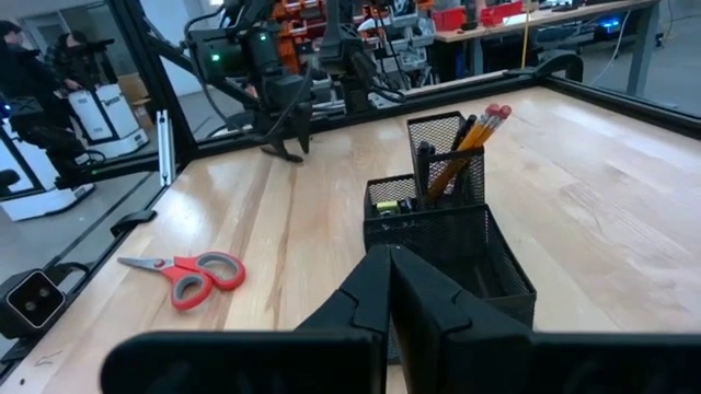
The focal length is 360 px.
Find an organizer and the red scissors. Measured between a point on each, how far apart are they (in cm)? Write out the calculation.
Organizer: at (434, 129), depth ≈ 35.5 cm
Red scissors: at (186, 271), depth ≈ 35.8 cm
Offset across the image ≈ 28.8 cm
Depth offset = 35.8 - 35.5 = 0.3 cm
Total distance = √(offset across the image² + depth offset²) = √(28.8² + 0.3²) = 28.8 cm
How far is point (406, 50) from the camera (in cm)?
198.3
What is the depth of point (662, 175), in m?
0.361
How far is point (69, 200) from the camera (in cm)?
270.7
